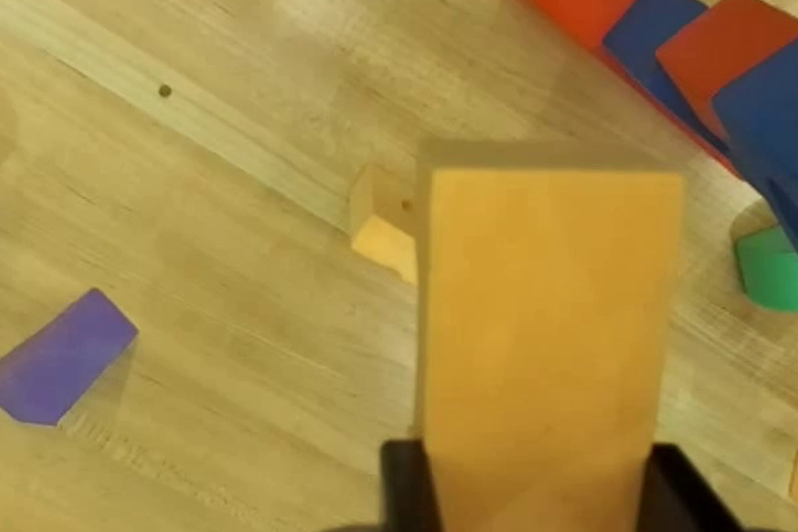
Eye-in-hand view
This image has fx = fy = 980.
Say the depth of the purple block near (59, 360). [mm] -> about 563 millimeters
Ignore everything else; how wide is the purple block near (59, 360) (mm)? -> about 44 millimeters
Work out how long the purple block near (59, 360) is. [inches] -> about 3.6 inches
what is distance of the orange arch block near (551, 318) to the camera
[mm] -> about 155 millimeters
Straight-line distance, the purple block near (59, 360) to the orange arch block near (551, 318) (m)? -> about 0.455 meters
